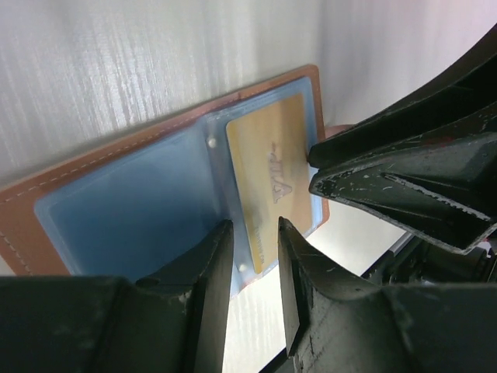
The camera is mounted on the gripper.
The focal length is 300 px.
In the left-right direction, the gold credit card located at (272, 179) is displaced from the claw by 9 mm to the right.
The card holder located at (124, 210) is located 63 mm from the end effector's fingertips.
